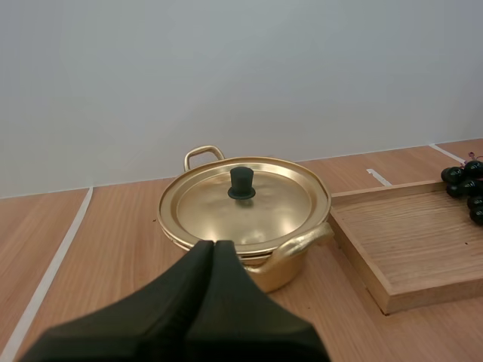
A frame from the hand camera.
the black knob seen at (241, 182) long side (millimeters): 33
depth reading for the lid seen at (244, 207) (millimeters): 274
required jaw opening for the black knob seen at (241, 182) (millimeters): 20
